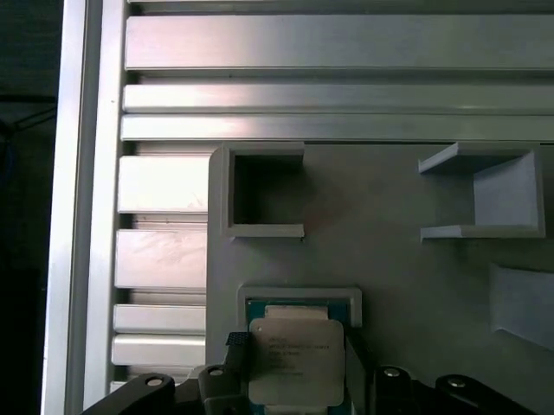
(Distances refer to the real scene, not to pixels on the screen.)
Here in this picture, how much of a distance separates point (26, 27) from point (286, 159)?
1391mm

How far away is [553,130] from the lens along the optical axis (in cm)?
18.0

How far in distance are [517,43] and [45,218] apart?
119.9 centimetres

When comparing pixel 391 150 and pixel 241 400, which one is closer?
pixel 241 400

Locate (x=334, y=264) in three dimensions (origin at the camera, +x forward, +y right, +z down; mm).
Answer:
(172, 30, 27)

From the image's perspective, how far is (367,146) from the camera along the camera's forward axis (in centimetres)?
17.7

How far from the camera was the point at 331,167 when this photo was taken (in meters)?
0.176

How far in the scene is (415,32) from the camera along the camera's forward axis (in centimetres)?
18.6

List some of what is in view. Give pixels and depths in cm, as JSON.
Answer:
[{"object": "cpu", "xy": [297, 354], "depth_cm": 15.1}, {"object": "grey holder", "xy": [389, 258], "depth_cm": 17.1}]

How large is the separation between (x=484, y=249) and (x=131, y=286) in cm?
18.3

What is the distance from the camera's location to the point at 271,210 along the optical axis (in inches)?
6.90

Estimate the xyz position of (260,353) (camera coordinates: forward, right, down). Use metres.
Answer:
(0.151, -0.006, 0.063)

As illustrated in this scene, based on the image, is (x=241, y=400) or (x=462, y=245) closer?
(x=241, y=400)

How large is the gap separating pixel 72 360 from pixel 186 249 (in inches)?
3.32

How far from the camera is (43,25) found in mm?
1108

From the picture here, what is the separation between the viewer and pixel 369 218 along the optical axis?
17.3cm

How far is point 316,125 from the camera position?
18.4 cm

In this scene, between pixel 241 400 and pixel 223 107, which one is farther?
pixel 223 107
